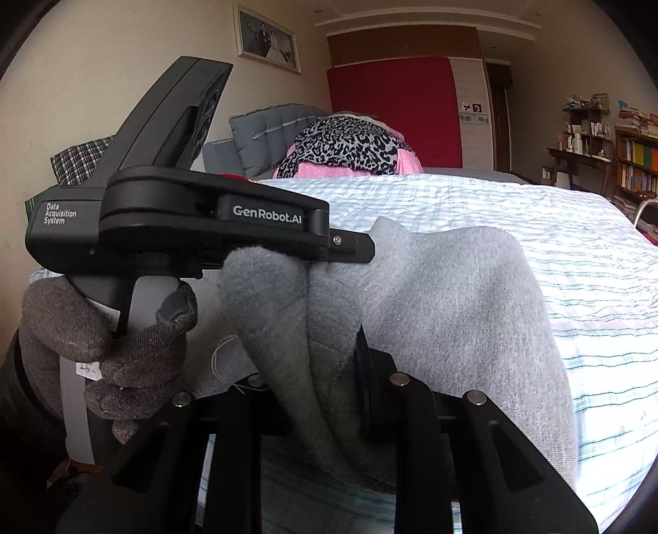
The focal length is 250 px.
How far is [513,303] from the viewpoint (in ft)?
0.423

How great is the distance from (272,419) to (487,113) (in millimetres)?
4317

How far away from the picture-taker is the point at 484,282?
154 mm

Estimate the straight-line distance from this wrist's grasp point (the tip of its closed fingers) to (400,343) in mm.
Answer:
44

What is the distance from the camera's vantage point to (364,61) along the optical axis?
2.804m

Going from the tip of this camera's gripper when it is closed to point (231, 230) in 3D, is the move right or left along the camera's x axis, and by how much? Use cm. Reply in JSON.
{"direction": "left", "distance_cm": 2.8}

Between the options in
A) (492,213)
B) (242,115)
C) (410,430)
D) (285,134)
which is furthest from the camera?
(285,134)

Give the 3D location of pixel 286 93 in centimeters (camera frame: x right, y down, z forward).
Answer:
(-40.0, -177.9, 211.4)

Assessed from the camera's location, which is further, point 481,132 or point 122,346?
point 481,132

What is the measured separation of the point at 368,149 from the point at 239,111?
1166 millimetres

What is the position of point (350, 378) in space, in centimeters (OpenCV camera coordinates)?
(1.0, 4.5, 9.7)

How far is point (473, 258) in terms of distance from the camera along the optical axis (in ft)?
0.583

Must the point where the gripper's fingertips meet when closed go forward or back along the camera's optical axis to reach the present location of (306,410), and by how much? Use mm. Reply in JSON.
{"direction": "back", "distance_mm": 47}

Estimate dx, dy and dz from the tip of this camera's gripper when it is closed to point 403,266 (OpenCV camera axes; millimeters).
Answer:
(61, -38, 69)

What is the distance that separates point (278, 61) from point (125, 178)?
107.37 inches

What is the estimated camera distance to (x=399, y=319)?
0.155 metres

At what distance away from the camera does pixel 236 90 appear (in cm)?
147.0

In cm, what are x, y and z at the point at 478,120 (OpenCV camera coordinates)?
(227.5, -221.7, 280.6)

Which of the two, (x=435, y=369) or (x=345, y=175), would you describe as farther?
(x=345, y=175)

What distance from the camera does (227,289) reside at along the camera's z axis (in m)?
0.071

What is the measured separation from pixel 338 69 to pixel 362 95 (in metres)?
0.611

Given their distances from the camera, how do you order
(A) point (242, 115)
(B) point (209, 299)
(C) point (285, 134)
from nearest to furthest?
(B) point (209, 299), (A) point (242, 115), (C) point (285, 134)

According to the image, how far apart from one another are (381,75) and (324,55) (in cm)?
94.9

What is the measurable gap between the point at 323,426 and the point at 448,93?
3.810m

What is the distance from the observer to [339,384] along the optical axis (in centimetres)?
9.5

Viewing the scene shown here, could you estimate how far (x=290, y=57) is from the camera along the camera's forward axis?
2.018 m

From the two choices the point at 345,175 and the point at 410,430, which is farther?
the point at 345,175
